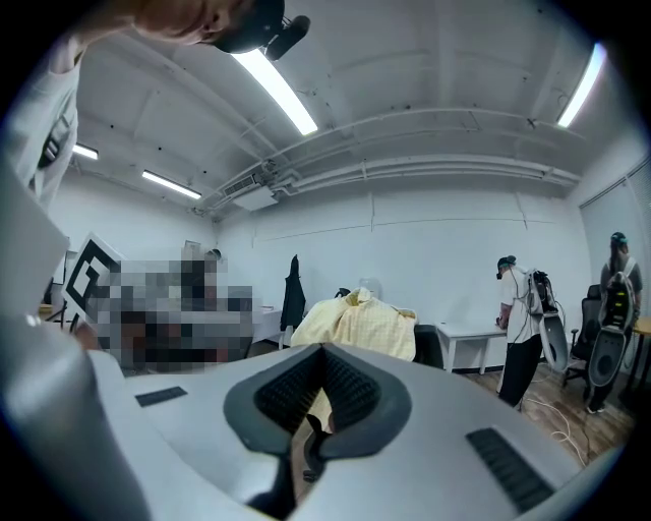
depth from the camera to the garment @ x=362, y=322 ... 9 in
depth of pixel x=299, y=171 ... 94 in
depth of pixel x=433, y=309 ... 65 in
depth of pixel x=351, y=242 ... 89 in
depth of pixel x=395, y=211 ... 80 in
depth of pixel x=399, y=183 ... 81 in
